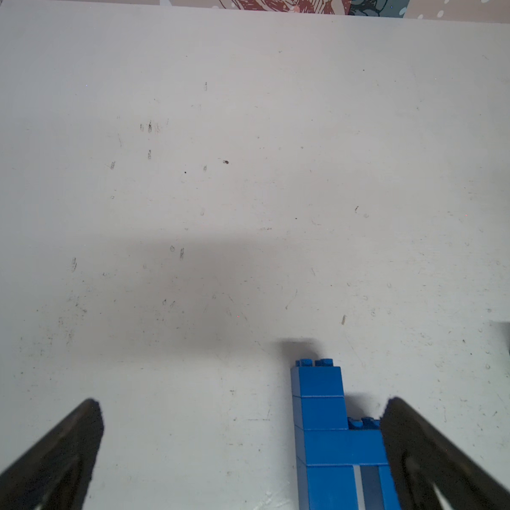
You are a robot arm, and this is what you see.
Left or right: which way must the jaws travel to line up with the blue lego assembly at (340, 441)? Right, I think.
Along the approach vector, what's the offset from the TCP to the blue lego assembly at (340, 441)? That'd be 5.5 centimeters.
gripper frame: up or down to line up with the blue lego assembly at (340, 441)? It's down in the gripper's frame.
